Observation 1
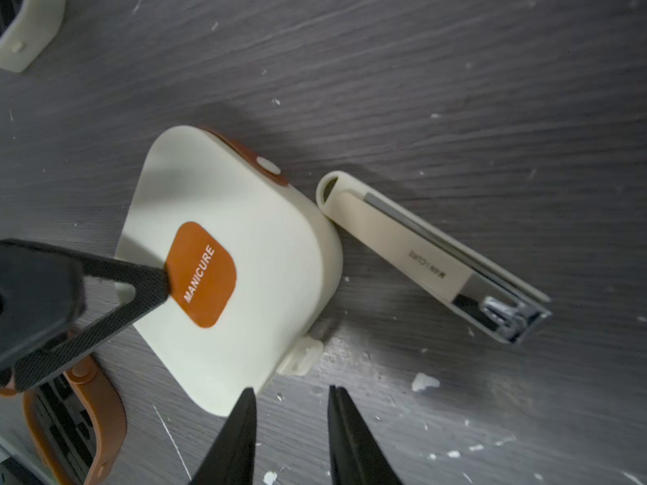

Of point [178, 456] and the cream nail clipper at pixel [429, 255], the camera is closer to the cream nail clipper at pixel [429, 255].
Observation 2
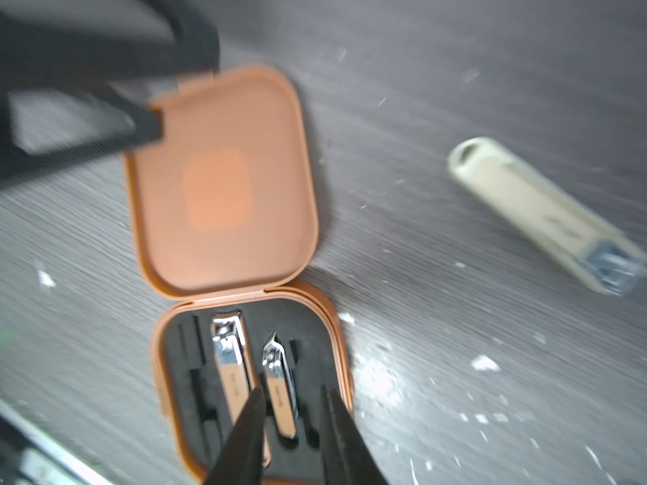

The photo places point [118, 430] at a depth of eighteen centimetres.
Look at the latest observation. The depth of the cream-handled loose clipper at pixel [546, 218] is thirteen centimetres.
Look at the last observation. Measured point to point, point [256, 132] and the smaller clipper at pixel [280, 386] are thirteen centimetres apart.
